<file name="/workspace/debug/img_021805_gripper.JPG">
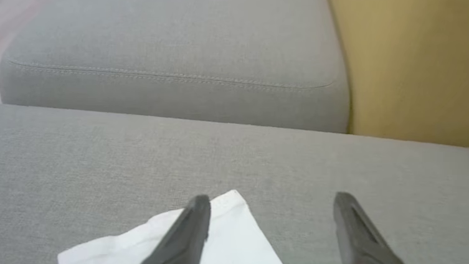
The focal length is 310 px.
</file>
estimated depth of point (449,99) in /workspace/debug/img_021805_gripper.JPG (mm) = 383
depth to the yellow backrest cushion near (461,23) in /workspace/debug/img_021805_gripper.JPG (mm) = 332
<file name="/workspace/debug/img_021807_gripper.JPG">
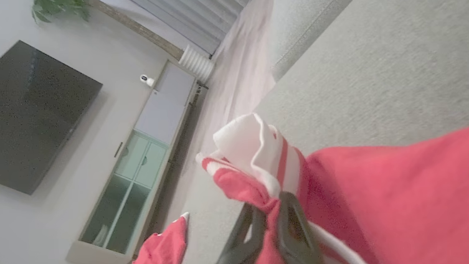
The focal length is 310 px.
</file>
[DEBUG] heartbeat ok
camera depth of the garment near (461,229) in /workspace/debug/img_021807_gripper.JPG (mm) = 94
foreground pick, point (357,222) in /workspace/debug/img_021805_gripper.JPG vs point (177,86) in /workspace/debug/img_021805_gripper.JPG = point (357,222) in /workspace/debug/img_021805_gripper.JPG
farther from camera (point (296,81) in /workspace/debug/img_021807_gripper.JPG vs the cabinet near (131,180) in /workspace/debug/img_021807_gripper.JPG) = cabinet near (131,180) in /workspace/debug/img_021807_gripper.JPG
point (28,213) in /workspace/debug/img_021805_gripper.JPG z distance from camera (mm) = 232
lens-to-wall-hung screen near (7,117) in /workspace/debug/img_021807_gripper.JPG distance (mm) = 2439
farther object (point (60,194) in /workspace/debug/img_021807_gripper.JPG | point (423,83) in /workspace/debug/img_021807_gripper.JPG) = point (60,194) in /workspace/debug/img_021807_gripper.JPG
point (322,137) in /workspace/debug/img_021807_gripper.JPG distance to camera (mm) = 243
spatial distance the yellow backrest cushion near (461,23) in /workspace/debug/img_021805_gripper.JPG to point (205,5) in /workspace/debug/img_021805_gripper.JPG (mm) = 386
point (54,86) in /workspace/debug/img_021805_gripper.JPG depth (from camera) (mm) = 486
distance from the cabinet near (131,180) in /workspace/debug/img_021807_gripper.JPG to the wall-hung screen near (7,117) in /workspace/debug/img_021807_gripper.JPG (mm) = 1011
